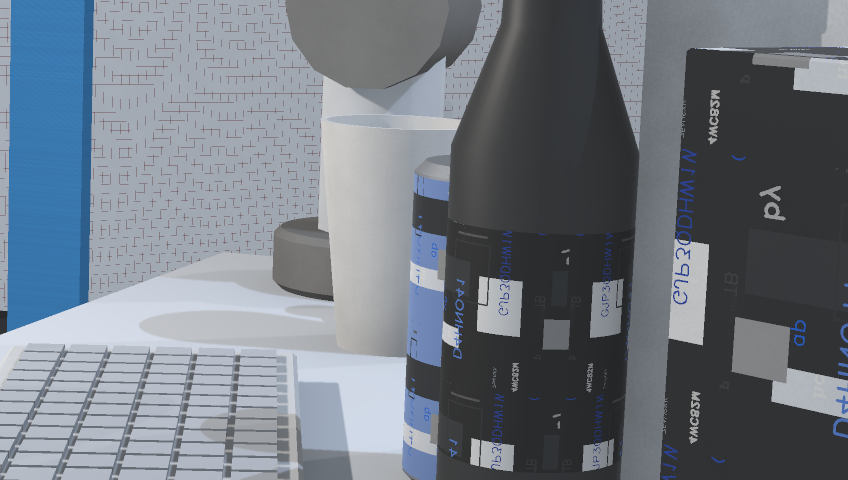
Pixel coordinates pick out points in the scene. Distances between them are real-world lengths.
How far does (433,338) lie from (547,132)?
0.14 m

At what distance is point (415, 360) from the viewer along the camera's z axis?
72.1 centimetres

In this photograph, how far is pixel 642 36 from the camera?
4900 millimetres

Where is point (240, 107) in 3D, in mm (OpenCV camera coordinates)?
(-410, -296, 4349)

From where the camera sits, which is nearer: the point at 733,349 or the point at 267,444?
the point at 733,349

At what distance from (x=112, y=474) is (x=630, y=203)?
208 millimetres

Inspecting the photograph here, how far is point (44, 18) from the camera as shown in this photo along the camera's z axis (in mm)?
2699

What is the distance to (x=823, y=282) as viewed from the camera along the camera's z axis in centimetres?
44.9

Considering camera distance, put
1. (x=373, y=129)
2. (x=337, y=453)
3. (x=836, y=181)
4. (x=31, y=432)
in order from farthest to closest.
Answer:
(x=373, y=129), (x=337, y=453), (x=31, y=432), (x=836, y=181)

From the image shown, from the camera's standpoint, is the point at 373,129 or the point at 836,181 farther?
the point at 373,129

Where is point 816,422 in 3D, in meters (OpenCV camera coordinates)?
(0.091, 0.042, 0.453)

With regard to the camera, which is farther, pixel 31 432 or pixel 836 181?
pixel 31 432

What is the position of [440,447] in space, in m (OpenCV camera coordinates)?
(0.005, 0.067, 0.626)

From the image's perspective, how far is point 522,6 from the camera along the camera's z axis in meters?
0.60

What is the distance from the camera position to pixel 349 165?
3.105 feet

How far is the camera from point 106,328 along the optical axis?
3.286ft

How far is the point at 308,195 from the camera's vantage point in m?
4.47

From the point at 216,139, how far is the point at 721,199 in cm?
390.5

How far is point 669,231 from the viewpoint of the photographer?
626mm

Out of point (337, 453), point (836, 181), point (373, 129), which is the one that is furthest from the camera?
point (373, 129)

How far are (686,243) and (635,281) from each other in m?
0.16
